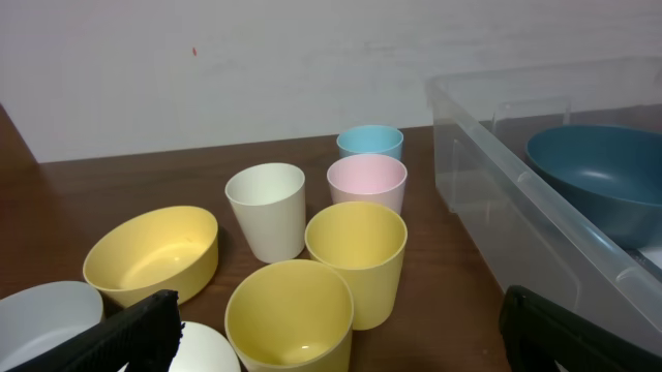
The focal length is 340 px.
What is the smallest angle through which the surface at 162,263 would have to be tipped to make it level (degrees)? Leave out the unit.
6

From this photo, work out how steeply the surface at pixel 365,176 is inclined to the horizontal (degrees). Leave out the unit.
73

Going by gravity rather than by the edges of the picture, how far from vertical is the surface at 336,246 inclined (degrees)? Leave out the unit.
7

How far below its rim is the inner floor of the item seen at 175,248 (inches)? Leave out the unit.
1.9

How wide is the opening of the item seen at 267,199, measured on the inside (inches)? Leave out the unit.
2.8

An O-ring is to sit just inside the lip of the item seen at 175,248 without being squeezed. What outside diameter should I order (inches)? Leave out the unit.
4.3

